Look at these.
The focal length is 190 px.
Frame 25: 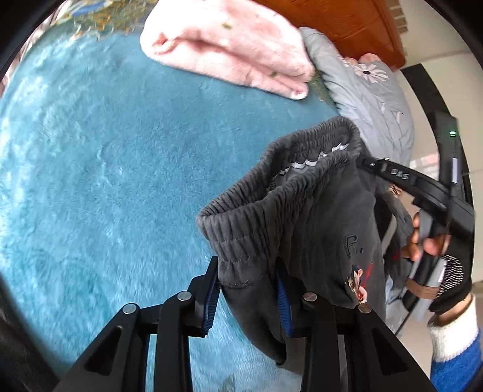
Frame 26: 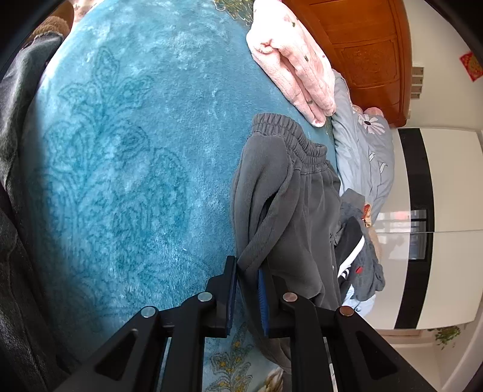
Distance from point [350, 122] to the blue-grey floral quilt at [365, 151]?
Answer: They're about 24.7 centimetres apart.
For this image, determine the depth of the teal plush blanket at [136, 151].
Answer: It's roughly 10.2 centimetres from the lens.
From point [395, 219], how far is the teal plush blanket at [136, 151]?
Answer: About 186.6 centimetres.
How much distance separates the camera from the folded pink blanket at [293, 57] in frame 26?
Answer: Somewhere near 20.6 centimetres.
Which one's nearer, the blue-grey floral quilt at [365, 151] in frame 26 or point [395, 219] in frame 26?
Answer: The blue-grey floral quilt at [365, 151] in frame 26, by the look of it.
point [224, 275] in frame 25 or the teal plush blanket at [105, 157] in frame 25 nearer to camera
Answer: Point [224, 275] in frame 25, I think.
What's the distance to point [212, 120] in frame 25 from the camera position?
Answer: I'd estimate 18.8 centimetres.
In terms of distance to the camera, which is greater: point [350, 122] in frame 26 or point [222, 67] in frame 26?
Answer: Point [350, 122] in frame 26 lies farther out.
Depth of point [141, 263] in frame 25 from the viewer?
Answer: It's 12.3 centimetres away.
